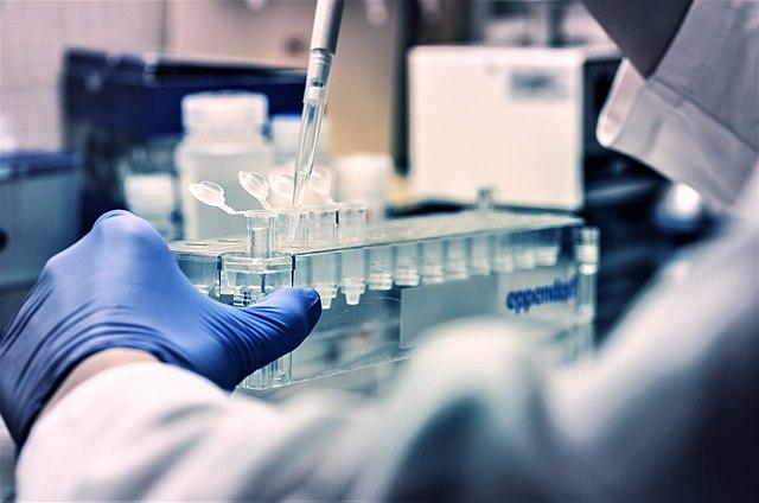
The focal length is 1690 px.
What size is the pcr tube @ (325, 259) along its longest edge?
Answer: 4.1 cm
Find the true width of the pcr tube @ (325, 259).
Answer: 1.0 cm
